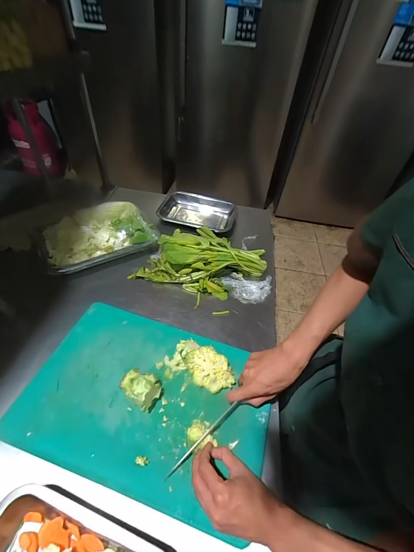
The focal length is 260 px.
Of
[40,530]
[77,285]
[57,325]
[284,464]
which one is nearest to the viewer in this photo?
[40,530]

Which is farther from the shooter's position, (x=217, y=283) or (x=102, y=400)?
(x=217, y=283)

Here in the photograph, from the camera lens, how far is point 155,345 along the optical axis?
0.560 meters

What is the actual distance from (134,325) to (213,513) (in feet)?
1.195

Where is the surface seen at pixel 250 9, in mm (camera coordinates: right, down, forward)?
(223, -1380, 1336)

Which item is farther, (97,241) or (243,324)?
(97,241)

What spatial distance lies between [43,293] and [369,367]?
66.7 cm

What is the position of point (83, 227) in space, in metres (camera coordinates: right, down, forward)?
(-0.341, -0.134, 0.709)

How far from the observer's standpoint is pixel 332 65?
60.49 inches

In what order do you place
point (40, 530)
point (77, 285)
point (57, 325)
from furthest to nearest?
point (77, 285), point (57, 325), point (40, 530)

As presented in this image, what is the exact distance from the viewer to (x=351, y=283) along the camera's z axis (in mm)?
424

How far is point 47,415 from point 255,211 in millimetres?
930

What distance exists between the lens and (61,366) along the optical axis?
20.25 inches

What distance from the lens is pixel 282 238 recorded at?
7.010 ft

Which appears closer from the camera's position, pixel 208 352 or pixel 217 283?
pixel 208 352

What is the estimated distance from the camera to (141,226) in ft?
2.430

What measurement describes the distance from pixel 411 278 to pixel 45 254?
0.759m

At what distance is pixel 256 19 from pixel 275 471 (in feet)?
6.484

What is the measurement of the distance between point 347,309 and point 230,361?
0.856 feet

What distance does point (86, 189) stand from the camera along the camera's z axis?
963 mm

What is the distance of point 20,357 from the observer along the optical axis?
0.537m

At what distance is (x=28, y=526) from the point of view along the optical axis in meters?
0.365

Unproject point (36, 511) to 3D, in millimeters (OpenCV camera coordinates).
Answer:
(-249, 343, 376)
